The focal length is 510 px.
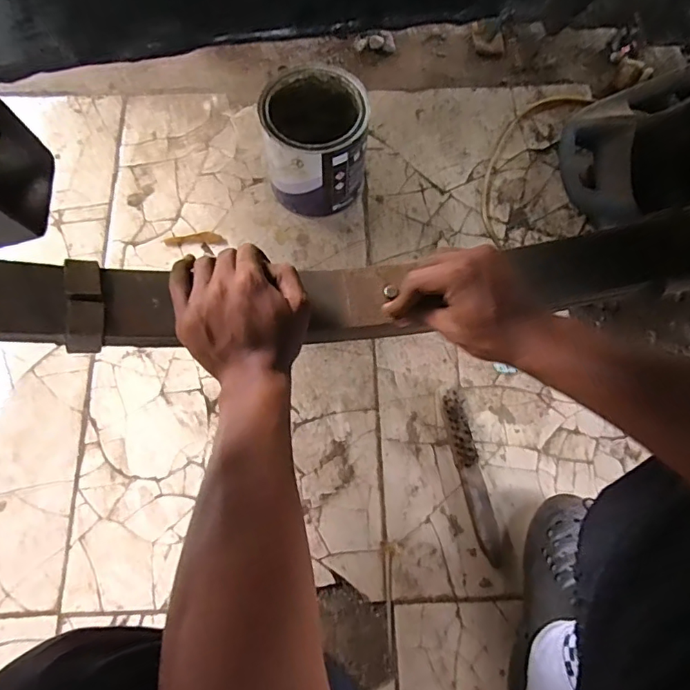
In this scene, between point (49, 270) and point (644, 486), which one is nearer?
point (49, 270)

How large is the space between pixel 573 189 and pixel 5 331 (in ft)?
2.491

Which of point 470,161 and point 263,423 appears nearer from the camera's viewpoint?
point 263,423

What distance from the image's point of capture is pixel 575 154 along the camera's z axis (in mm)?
784

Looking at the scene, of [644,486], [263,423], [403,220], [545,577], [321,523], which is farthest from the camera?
[403,220]

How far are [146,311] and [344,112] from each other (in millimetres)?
448

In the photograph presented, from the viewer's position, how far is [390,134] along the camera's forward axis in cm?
81.8

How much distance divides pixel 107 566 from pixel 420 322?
499mm

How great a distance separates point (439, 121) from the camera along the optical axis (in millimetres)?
828

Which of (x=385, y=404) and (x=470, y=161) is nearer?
(x=385, y=404)

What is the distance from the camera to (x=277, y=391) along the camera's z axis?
15.47 inches

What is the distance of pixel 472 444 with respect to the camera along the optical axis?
25.76 inches

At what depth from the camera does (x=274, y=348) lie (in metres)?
0.413

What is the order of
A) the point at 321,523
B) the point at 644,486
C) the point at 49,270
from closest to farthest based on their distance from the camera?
the point at 49,270 → the point at 644,486 → the point at 321,523

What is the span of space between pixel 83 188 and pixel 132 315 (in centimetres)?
48.1

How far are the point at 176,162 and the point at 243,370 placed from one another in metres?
0.527

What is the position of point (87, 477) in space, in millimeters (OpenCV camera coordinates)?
(-333, 172, 655)

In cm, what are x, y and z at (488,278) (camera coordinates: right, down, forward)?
(11.1, -5.1, 38.9)

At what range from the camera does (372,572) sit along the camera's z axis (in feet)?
2.053

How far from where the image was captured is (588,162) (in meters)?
0.775

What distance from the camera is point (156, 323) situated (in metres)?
0.425

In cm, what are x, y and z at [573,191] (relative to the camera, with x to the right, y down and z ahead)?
(35.1, -23.6, 77.8)

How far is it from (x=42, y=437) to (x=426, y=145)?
0.707 m
